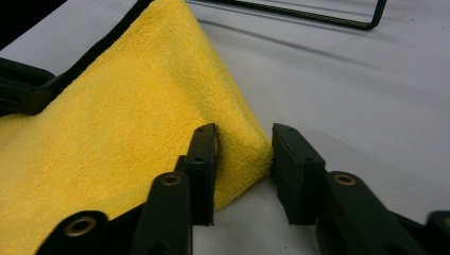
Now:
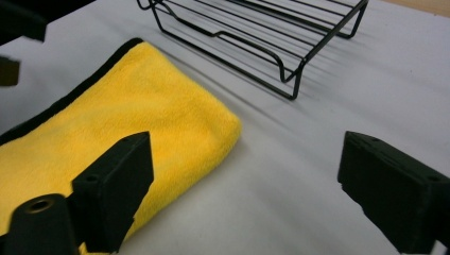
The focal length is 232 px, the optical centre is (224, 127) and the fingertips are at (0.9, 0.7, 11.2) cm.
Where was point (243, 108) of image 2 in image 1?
[299, 56]
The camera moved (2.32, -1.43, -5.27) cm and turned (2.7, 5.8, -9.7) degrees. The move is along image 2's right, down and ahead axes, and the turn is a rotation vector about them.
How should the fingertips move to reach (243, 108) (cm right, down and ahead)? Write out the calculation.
Same point in image 1: (299, 56)
Lens distortion: small
With the camera's turn undone = (299, 56) rotated by (-2.7, -5.8, 9.7) degrees = (283, 81)
Parallax in x = 283 - 243 = 40 px
Pixels from centre = 283 - 224 = 59 px
Depth = (focal length * move right - pixels from centre * move ahead) / parallax = (232 * 2.32 - 59 * (-5.27)) / 40 = (538.24 - (-310.93)) / 40 = 849.17 / 40 = 21.2 cm
Right of the camera = (x - centre x) * depth / focal length = (243 - 224) * 21.2 / 232 = 1.7 cm
Down from the camera = (y - centre y) * depth / focal length = (108 - 127) * 21.2 / 232 = -1.7 cm
Offset = (right, down, depth) - fingertips = (1.7, -1.7, 21.2) - (0.9, 0.7, 11.2) = (0.8, -2.4, 10.0) cm
Is that point where the fingertips would close? no
